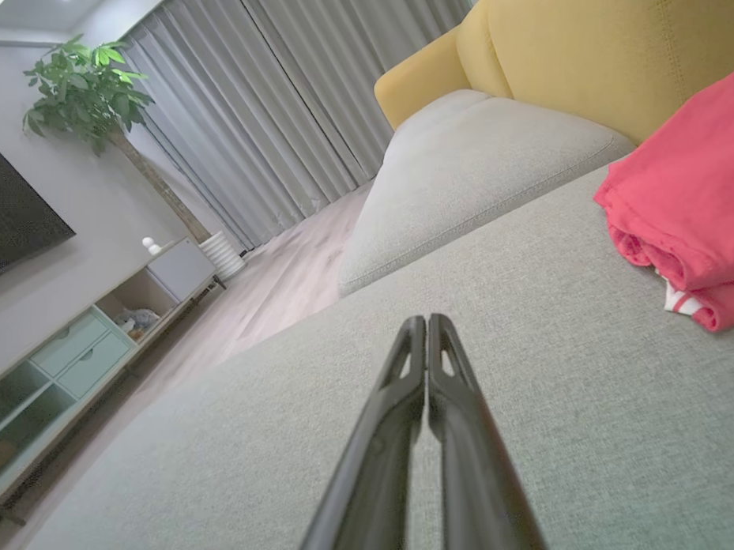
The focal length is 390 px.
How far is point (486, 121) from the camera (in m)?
1.008
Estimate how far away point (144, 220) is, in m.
2.989
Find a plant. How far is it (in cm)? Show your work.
Position in the image: (95, 84)
Endpoints: (32, 132), (121, 69)
Apparent size = √((121 - 32)² + (132 - 69)²) = 109 px
True size ≈ 73.3 cm
Distance from the camera = focal length × true size / apparent size = 390 × 73.3 / 109 = 262.3 cm
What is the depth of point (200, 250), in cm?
293.0
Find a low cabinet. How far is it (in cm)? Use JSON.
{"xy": [59, 352], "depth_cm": 178.6}
